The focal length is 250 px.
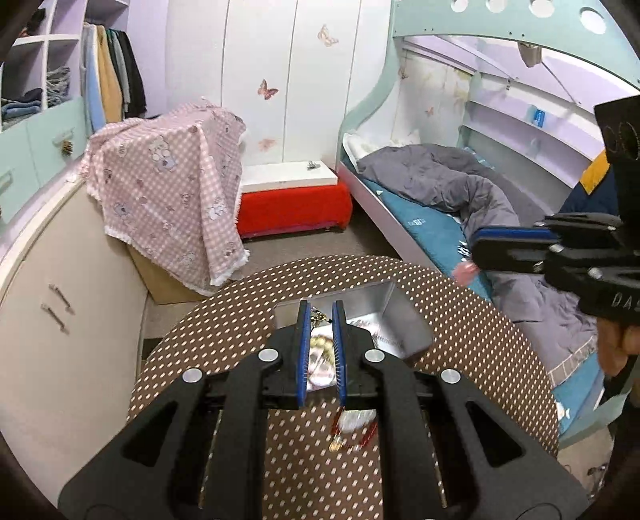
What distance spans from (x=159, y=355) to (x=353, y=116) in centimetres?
163.7

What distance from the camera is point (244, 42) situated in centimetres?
98.5

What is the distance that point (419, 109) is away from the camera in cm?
155.1

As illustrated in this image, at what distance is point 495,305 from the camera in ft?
2.179

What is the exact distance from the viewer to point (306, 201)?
4.600ft

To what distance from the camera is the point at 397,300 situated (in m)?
0.271

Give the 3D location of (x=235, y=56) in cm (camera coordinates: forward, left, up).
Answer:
(102.7, 48.5, 108.3)

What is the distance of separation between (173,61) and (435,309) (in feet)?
5.309

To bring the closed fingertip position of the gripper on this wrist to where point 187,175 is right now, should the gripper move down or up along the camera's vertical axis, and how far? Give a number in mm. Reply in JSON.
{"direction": "up", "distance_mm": 276}

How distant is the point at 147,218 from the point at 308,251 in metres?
0.932

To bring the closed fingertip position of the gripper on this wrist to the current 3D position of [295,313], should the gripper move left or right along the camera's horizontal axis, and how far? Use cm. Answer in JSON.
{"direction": "left", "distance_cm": 2.5}

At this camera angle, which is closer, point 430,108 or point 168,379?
point 168,379

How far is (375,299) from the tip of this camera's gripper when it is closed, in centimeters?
17.3

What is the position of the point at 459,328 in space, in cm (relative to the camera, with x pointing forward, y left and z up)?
(30.1, -19.7, -11.5)

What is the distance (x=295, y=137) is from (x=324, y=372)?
1.507 metres

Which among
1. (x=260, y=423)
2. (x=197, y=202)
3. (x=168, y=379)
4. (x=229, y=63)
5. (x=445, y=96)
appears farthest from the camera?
(x=445, y=96)

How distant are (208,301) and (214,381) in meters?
0.270

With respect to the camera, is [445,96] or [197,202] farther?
[445,96]

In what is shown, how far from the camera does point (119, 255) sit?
0.764 meters

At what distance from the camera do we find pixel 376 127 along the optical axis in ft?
5.139

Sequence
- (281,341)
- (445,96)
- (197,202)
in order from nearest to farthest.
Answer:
(281,341), (197,202), (445,96)

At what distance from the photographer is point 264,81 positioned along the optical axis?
1.185m

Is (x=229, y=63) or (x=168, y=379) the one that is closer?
(x=168, y=379)

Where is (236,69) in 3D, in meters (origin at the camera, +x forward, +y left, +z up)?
(1.086, 0.485, 1.016)

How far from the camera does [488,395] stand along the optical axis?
0.216 metres

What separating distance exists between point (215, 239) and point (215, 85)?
3.194 feet

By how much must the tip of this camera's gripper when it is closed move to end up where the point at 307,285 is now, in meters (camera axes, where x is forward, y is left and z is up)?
(0.219, 0.020, -0.020)
